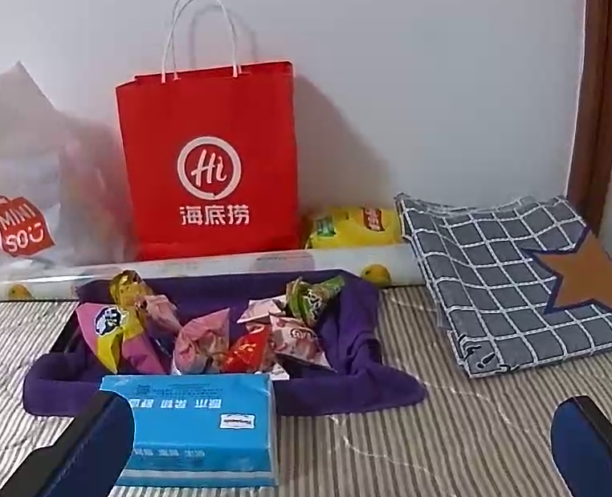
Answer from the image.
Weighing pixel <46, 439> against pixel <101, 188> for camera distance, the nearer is pixel <46, 439>.
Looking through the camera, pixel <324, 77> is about 0.664 m away.
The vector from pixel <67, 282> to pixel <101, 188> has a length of 0.141 m.
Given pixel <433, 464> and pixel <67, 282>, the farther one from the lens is pixel <67, 282>.
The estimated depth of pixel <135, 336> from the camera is 0.467 m.
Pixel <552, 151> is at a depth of 0.715 m.
